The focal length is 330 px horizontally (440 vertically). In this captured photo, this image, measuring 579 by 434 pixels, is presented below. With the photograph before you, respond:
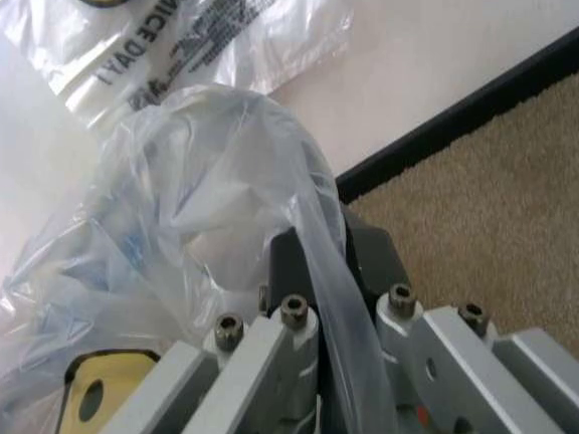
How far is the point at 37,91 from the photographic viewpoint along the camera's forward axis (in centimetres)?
39.1

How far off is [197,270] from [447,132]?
1.419ft

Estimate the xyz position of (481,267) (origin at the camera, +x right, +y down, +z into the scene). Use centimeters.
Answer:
(24.2, 4.8, 40.8)

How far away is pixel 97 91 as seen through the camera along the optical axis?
0.359 m

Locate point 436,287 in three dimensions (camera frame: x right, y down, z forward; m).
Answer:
(0.193, 0.070, 0.428)

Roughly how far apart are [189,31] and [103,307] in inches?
10.33

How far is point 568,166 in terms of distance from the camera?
0.397 metres

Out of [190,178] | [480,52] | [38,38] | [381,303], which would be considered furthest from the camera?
[480,52]

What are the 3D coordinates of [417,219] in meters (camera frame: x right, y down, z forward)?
(0.186, 0.003, 0.475)

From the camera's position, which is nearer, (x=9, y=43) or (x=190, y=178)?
(x=190, y=178)

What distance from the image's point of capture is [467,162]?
0.465 m

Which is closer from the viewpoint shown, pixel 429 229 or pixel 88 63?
pixel 88 63

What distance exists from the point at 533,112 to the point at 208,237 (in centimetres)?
48.1

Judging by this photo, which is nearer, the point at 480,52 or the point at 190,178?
the point at 190,178

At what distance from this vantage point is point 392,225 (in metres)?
0.492

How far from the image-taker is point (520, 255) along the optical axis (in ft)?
1.282

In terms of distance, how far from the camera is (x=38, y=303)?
16.2 cm

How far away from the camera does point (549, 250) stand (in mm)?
377

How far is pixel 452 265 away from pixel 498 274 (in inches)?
2.01

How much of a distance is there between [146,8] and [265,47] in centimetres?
12.1

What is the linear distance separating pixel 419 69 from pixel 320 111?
0.427 ft

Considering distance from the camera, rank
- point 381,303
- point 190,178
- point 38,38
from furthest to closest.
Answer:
1. point 38,38
2. point 190,178
3. point 381,303

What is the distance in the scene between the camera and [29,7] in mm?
312
